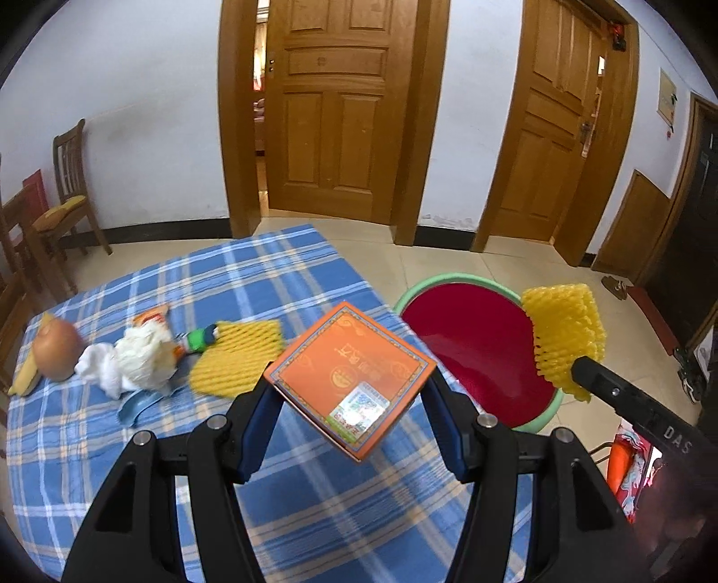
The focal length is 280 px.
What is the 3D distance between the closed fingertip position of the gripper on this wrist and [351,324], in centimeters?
4.1

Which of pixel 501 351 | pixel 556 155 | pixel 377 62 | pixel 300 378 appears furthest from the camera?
pixel 556 155

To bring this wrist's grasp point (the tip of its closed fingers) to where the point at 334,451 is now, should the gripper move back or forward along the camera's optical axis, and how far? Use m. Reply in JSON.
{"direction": "forward", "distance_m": 0.056}

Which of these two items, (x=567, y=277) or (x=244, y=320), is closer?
(x=244, y=320)

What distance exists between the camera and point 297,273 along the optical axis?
0.343 meters

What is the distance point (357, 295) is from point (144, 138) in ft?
4.945

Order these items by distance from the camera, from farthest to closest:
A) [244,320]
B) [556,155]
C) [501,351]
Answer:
1. [556,155]
2. [501,351]
3. [244,320]

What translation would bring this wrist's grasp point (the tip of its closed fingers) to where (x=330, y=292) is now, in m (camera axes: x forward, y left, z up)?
(0.191, 0.029, 0.040)

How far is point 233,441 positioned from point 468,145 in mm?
1377

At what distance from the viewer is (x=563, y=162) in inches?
50.90

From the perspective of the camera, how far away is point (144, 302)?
0.908 ft

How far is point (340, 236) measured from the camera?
1.483 m

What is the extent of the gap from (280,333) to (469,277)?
0.906 ft

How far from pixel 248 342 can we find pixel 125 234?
5.951 ft

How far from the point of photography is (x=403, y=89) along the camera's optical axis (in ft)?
3.473

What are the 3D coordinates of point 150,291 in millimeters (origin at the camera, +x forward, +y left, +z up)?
(292, 272, 7)

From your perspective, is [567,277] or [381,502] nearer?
[381,502]

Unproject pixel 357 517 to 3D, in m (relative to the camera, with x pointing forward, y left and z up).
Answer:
(0.148, -0.001, -0.155)

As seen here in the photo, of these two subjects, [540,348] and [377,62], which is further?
[377,62]

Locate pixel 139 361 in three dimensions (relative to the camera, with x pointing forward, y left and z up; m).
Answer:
(0.145, 0.152, -0.045)

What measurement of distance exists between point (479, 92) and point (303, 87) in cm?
88.9

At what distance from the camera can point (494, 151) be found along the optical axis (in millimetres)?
1086

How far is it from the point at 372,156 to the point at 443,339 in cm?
121.8

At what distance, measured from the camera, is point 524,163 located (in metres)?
1.328

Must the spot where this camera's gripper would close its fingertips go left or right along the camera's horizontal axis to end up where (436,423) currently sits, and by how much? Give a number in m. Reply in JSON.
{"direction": "right", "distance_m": 0.029}

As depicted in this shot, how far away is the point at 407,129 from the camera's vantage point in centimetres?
115.8

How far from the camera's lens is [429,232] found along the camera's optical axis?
1410mm
